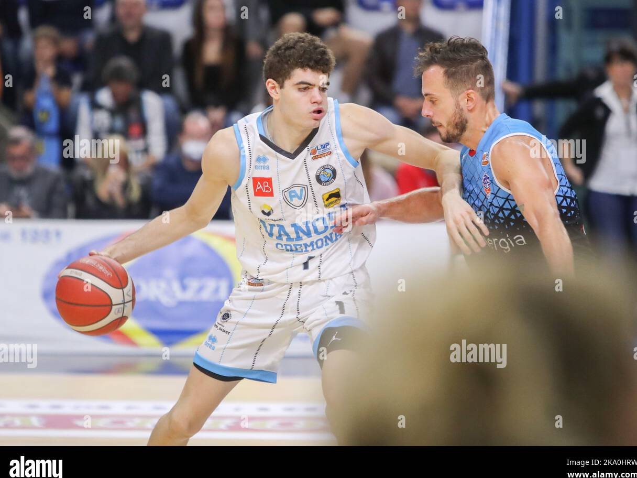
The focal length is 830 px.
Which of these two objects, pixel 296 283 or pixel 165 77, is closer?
pixel 296 283

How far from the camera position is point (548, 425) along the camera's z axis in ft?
10.1

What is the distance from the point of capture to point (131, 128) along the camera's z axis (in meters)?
8.49

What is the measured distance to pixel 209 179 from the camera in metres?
4.25

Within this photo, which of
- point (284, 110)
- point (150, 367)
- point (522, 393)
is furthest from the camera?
point (150, 367)

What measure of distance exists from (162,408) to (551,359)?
142 inches

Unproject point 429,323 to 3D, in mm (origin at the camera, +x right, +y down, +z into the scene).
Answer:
(424, 323, 3156)

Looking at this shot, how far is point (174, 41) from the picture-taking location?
29.6 feet

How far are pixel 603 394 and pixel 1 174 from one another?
22.7 feet

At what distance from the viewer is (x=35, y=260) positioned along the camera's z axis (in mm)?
7837

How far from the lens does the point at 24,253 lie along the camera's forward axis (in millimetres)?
7842

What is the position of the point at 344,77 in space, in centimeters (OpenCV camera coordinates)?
(28, -171, 873)

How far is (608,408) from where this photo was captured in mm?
3102

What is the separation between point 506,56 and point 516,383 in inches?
246

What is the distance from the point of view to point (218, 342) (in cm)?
418

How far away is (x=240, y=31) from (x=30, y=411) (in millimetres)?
4681

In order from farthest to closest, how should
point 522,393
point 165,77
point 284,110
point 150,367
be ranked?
point 165,77 → point 150,367 → point 284,110 → point 522,393

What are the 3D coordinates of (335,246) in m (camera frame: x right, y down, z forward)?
(0.09, 0.04, 4.26)

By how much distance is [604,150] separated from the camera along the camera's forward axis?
26.0 feet

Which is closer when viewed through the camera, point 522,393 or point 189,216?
point 522,393

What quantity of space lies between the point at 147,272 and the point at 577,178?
4.20 metres

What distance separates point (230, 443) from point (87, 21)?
5724 millimetres

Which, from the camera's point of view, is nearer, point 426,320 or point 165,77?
point 426,320
